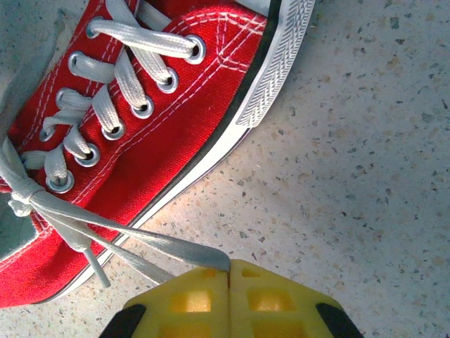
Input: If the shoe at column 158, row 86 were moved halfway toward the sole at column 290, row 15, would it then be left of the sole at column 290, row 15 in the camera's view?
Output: Yes.
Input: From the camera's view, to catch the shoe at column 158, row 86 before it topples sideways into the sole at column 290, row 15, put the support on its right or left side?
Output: Right.
